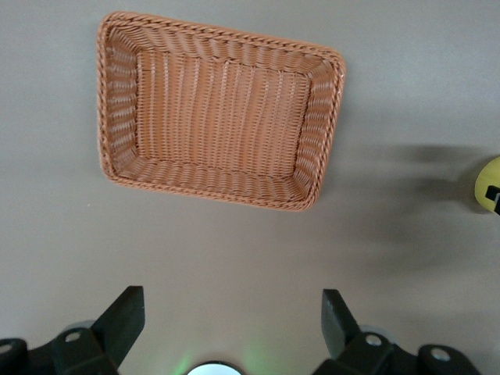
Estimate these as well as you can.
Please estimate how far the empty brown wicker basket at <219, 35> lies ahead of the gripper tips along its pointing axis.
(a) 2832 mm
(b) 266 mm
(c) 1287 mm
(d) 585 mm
b
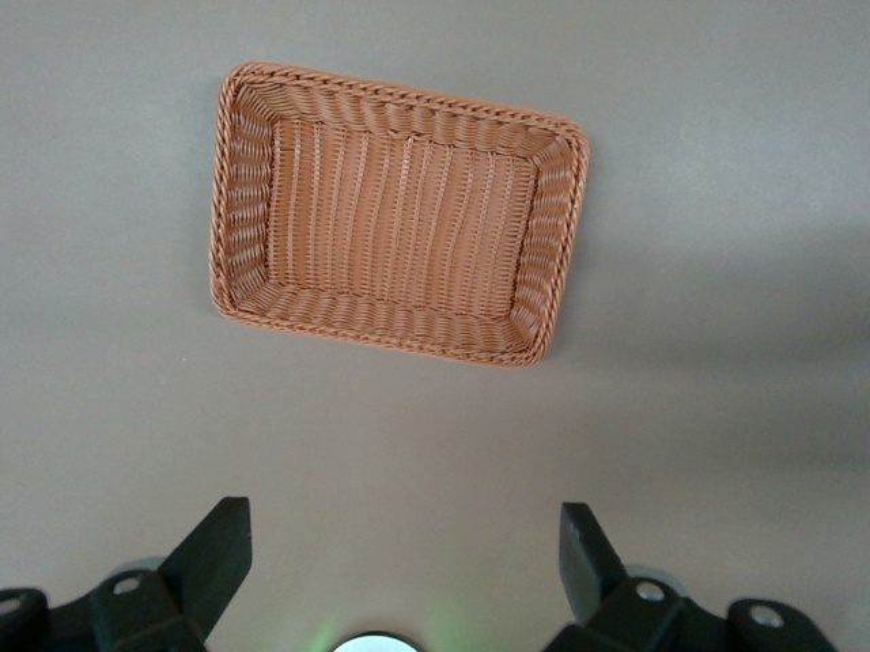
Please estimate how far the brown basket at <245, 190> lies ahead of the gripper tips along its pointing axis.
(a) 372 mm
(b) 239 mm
a
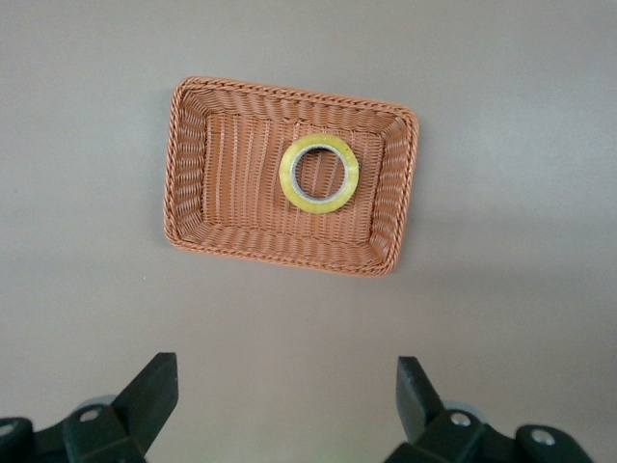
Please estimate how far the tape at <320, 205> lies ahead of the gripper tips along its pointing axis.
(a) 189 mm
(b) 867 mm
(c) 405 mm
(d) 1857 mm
c
